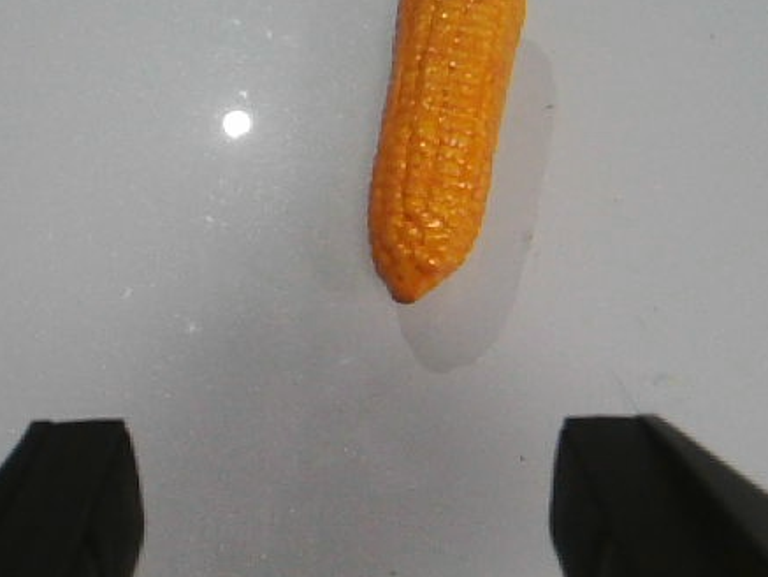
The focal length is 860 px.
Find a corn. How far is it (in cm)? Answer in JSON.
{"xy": [461, 13], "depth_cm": 28.8}
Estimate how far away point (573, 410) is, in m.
0.278
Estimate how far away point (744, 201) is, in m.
0.298
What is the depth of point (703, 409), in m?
0.273
